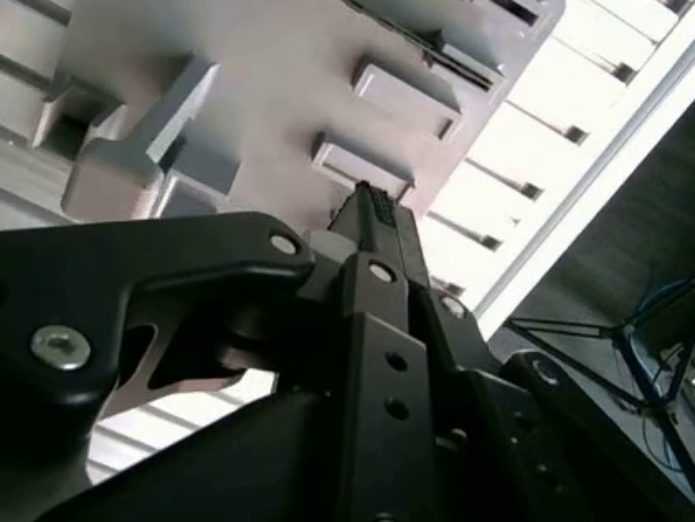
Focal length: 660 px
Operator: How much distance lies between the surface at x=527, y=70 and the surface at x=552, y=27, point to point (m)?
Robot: Straight line: 0.025 m.
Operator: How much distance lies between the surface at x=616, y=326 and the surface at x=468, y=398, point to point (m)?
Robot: Straight line: 1.365 m.
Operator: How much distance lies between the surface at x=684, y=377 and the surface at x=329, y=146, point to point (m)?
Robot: Straight line: 1.006 m.
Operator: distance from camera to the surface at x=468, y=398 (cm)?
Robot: Its depth is about 10.2 cm.
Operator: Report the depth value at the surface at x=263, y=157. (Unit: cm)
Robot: Somewhere near 36.7 cm.
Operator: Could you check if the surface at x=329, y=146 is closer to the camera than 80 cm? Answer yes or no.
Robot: Yes
